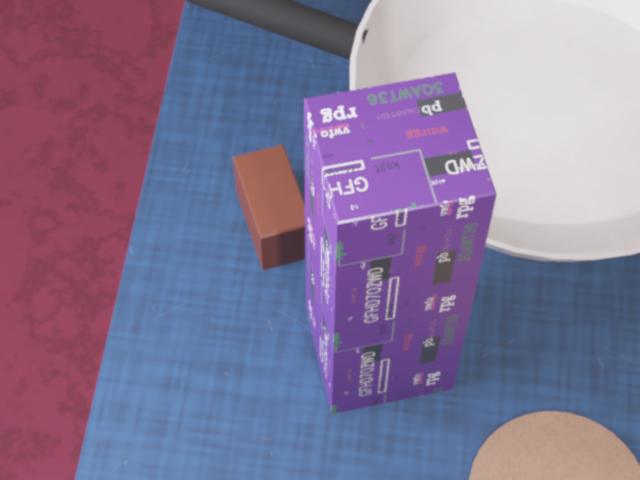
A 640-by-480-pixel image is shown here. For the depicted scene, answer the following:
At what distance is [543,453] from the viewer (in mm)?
689

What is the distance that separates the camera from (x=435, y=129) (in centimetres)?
55.5

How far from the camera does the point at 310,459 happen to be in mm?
691

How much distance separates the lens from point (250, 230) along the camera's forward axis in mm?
753

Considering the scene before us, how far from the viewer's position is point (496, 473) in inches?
26.92

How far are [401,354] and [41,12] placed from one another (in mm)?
1453

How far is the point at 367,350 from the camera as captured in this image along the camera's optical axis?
64.3 cm

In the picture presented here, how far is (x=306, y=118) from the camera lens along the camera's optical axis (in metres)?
0.568

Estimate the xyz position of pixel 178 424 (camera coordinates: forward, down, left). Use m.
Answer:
(0.701, 0.098, 0.075)

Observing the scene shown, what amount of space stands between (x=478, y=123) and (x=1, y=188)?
115.8 centimetres

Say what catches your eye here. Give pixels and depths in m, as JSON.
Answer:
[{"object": "block", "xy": [271, 206], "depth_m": 0.724}]

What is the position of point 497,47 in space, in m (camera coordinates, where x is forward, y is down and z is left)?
(0.823, -0.120, -0.110)

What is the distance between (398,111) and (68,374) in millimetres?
1198

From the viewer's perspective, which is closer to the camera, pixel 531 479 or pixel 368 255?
pixel 368 255

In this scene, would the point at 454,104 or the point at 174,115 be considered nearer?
the point at 454,104

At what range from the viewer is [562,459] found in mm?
688

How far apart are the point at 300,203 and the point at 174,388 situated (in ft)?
0.398
